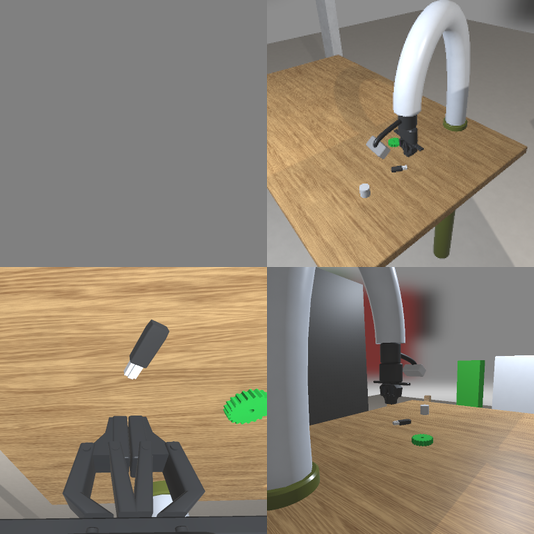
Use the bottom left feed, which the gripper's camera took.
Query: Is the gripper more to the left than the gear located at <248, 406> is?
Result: yes
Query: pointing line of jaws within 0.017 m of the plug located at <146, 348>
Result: no
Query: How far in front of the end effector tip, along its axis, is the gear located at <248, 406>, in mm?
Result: 49 mm
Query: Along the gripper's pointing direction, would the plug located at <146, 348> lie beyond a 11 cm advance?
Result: no
